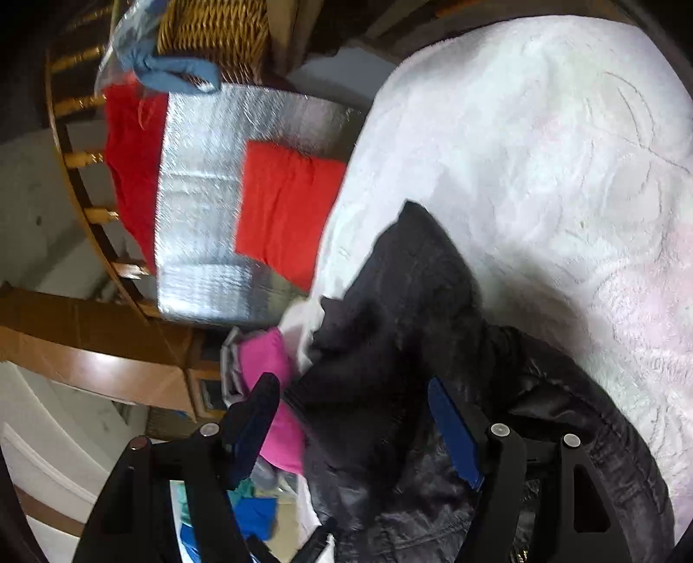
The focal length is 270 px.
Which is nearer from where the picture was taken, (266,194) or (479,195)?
(479,195)

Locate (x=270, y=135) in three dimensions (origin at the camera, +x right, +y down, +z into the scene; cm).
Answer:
(-25.0, -52.5, 68.1)

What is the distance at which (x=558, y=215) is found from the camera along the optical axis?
0.400 feet

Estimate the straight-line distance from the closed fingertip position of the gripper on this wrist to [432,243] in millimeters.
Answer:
123

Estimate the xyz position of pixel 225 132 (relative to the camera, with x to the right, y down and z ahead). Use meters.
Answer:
(-0.390, -0.533, 0.635)

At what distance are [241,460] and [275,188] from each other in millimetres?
752

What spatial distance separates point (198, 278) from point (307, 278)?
515 millimetres

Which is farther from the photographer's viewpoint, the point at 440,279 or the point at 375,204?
the point at 375,204

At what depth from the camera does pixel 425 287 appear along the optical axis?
0.624ft

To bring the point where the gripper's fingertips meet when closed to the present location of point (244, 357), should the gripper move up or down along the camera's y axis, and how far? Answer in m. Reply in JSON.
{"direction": "down", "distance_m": 0.098}

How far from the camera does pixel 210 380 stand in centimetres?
101.6

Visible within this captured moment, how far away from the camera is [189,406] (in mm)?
1089

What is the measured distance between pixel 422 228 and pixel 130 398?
5.042 ft

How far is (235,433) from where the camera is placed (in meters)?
0.073

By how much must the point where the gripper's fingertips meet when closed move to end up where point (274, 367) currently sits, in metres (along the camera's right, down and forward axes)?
(-0.172, 0.103, 0.442)

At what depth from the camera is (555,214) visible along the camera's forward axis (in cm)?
12.5

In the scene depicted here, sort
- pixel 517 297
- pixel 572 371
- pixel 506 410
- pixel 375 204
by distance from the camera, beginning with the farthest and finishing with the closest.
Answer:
1. pixel 375 204
2. pixel 517 297
3. pixel 506 410
4. pixel 572 371

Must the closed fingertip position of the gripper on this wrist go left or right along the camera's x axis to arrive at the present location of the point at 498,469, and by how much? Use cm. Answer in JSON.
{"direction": "right", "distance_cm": 3.9}

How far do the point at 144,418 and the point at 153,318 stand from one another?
3920 millimetres

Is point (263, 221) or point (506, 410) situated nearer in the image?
point (506, 410)

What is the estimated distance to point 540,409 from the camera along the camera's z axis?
0.102 m

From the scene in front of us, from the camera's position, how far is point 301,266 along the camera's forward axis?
2.463ft

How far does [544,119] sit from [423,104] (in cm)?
18.6

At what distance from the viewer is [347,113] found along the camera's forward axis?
0.672m

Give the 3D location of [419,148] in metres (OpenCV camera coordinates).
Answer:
(0.079, -0.183, 0.268)

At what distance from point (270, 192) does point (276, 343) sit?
43.7cm

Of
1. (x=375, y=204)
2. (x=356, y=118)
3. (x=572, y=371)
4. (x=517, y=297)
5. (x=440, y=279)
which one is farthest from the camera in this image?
(x=356, y=118)
